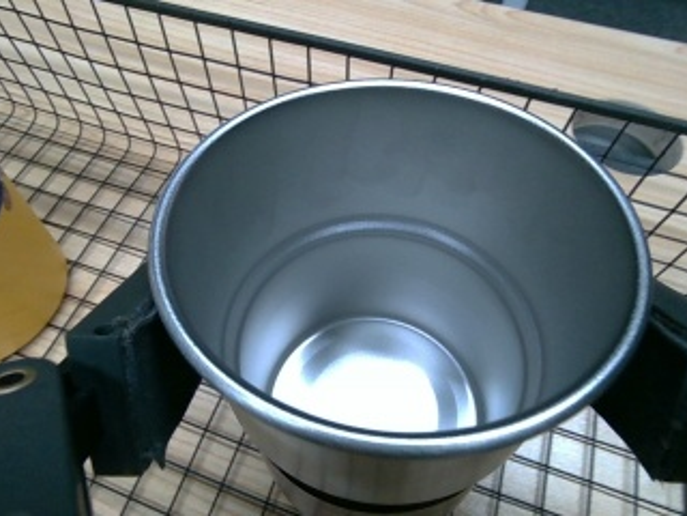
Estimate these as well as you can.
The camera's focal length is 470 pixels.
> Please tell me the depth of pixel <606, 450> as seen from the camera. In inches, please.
About 5.8in from the camera.
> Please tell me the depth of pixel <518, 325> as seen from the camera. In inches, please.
About 3.8in from the camera.
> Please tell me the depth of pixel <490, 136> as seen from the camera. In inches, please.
About 3.5in from the camera.
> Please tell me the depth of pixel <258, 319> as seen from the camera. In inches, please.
About 4.0in from the camera.
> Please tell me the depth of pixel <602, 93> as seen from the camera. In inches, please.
About 9.2in from the camera.
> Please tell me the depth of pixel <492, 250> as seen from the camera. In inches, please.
About 3.9in from the camera.
